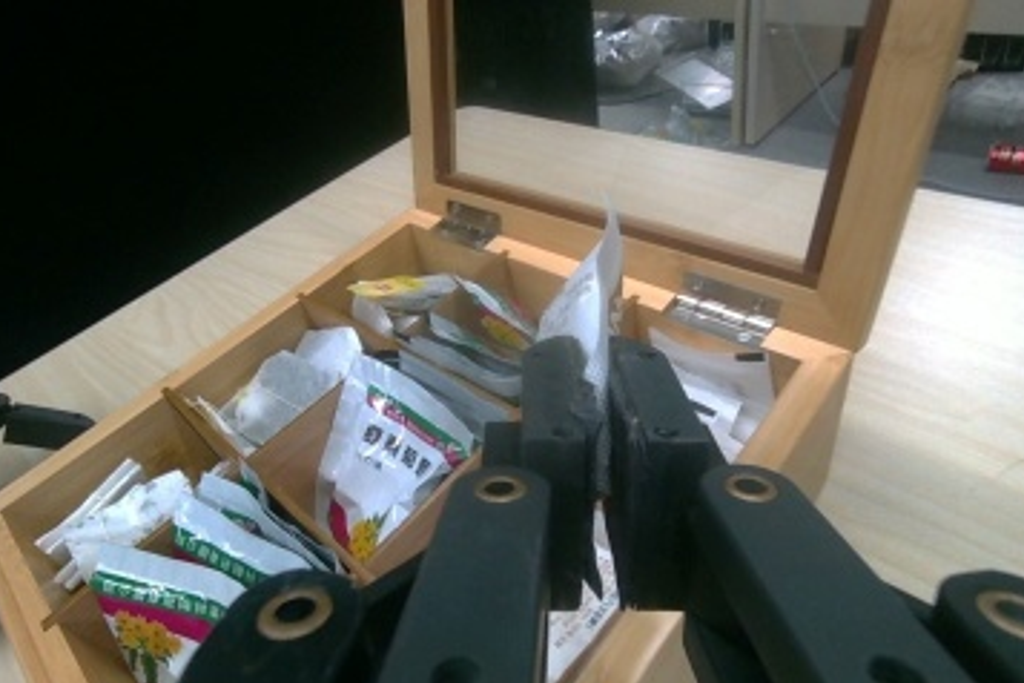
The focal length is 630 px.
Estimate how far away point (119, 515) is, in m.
0.214
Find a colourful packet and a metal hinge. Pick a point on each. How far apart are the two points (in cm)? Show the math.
Colourful packet: at (164, 595), depth ≈ 18.8 cm
Metal hinge: at (721, 308), depth ≈ 23.0 cm
Offset across the image ≈ 20.2 cm
Depth offset = 23.0 - 18.8 = 4.2 cm
Distance = sqrt(offset across the image^2 + depth offset^2) = sqrt(20.2^2 + 4.2^2) = 20.6 cm
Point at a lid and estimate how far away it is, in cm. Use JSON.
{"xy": [738, 222], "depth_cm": 23.2}
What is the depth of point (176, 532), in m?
0.203
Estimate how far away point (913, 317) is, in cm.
30.9
